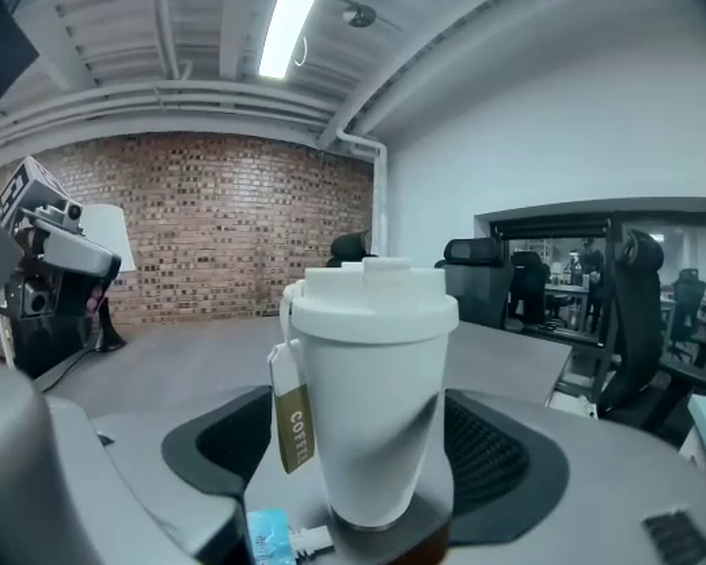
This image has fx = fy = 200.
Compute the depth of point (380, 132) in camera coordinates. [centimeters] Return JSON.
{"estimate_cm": 215.1}
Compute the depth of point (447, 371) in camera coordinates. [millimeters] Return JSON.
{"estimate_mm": 348}
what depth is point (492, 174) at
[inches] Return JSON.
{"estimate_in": 47.1}
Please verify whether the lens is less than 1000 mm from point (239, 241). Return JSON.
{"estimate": false}
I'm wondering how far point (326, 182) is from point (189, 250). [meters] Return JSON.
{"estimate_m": 1.591}
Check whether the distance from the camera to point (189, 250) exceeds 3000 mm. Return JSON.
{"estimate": false}
